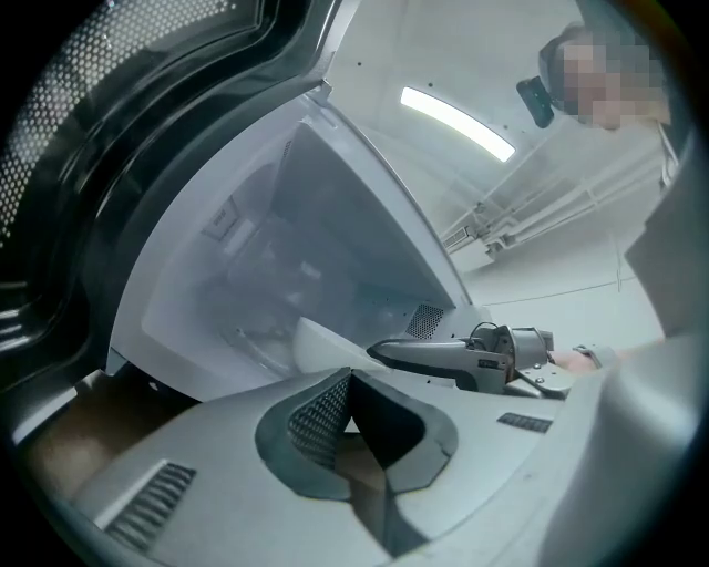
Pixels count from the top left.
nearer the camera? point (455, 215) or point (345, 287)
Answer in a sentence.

Point (345, 287) is closer.

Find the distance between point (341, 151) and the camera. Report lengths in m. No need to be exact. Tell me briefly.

Approximately 0.11 meters.

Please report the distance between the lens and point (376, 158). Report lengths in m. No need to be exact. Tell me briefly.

Depth: 0.12 meters.

